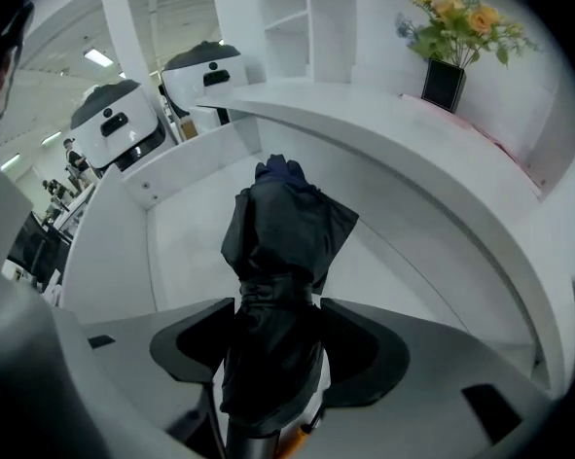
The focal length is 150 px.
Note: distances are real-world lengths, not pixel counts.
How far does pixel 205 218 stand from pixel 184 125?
650 millimetres

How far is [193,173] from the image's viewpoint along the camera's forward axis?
256 millimetres

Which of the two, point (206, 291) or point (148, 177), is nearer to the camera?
point (206, 291)

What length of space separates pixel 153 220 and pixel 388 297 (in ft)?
1.334

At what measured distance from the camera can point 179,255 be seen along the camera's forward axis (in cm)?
19.5

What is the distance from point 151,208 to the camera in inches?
9.64

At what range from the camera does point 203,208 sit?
0.778ft

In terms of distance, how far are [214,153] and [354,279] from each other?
0.322m

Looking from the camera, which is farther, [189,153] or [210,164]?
[210,164]

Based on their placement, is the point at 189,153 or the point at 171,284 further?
the point at 189,153

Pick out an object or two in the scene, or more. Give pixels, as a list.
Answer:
- black folded fabric umbrella (285, 224)

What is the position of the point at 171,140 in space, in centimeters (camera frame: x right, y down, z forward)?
(-75.7, -58.8, 71.7)

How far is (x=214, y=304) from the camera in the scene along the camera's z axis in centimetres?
8.2

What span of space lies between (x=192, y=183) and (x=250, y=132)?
6.41 inches

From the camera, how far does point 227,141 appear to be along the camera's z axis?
0.833 ft

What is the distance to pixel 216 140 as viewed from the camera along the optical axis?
0.241m

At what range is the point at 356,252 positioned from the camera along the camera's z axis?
7.05 inches

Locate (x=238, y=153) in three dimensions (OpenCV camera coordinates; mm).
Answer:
(-103, -164, 283)
